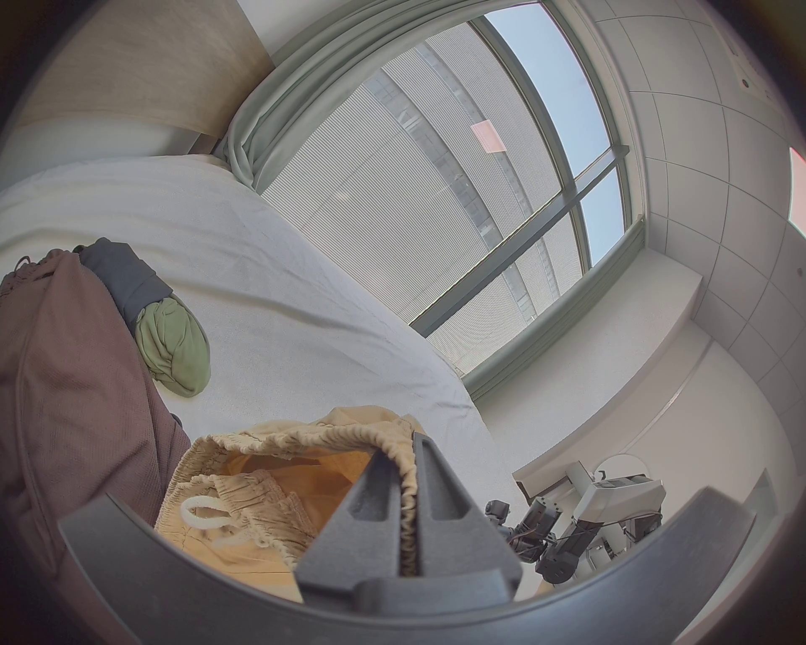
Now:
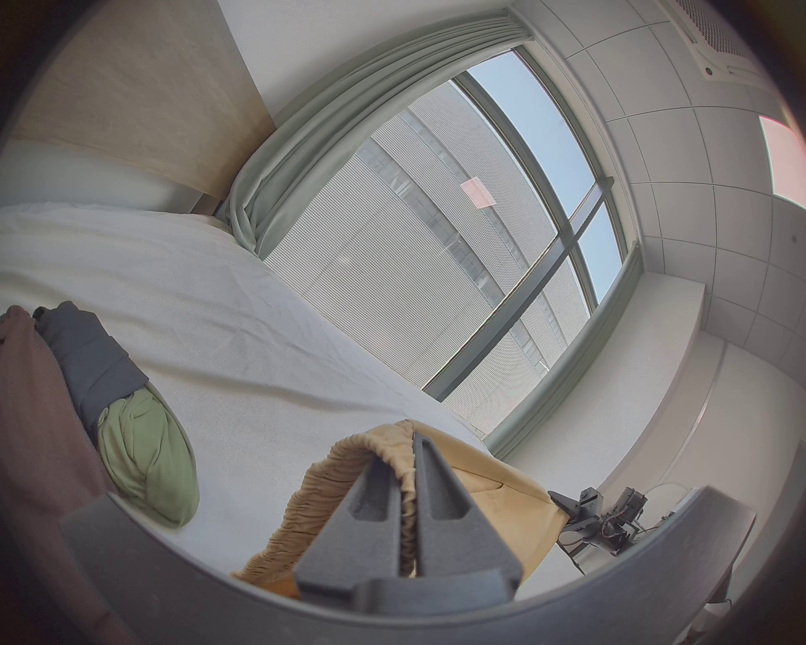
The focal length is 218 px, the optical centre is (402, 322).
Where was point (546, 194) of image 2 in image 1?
[556, 148]
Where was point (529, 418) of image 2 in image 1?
[509, 364]
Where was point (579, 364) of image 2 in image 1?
[563, 321]
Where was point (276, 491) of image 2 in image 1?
[269, 378]
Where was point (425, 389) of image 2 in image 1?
[411, 325]
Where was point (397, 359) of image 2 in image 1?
[387, 293]
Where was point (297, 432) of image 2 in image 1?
[289, 338]
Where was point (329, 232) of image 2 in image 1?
[326, 167]
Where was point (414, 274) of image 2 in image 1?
[409, 212]
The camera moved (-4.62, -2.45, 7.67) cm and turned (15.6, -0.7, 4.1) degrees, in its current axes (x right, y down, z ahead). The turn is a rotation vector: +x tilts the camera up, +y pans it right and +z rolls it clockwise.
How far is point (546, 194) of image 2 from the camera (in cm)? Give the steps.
In image 1: (556, 148)
Lens distortion: too large to triangulate
Depth ~ 126.8 cm
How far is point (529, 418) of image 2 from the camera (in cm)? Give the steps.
In image 1: (509, 364)
Lens distortion: too large to triangulate
Depth ~ 159.1 cm
